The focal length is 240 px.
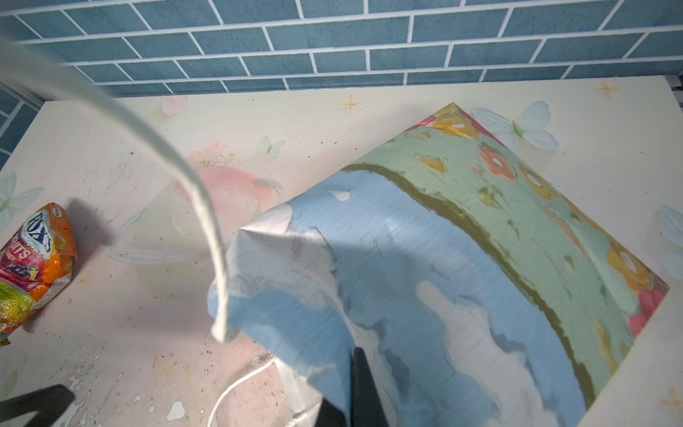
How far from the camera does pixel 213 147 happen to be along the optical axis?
408 millimetres

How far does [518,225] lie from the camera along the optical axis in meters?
0.159

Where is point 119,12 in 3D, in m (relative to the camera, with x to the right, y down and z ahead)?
(-0.346, -0.300, 0.367)

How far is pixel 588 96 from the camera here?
0.356 meters

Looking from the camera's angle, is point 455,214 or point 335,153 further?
point 335,153

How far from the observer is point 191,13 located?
0.358m

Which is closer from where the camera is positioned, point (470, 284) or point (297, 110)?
point (470, 284)

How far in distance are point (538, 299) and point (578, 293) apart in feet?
0.111

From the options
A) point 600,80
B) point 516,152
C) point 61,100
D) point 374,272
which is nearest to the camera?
point 374,272

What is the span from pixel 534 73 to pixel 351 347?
504 millimetres

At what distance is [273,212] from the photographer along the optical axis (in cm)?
13.4

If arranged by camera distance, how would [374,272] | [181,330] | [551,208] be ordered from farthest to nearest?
1. [181,330]
2. [551,208]
3. [374,272]

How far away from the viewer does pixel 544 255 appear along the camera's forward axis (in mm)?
151

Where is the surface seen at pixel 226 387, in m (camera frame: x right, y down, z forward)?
(-0.141, 0.177, 0.278)

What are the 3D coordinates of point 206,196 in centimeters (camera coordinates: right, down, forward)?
(-21.7, -3.9, 36.9)

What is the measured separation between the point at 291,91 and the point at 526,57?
0.379 metres

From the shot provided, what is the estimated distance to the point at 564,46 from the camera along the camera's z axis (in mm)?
351

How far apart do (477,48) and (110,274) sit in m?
0.623

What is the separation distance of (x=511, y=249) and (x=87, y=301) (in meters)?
0.507

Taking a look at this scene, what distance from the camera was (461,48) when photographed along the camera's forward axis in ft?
1.195

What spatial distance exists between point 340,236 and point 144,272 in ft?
1.172

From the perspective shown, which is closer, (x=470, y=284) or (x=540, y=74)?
(x=470, y=284)

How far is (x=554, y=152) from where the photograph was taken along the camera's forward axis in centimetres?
33.3
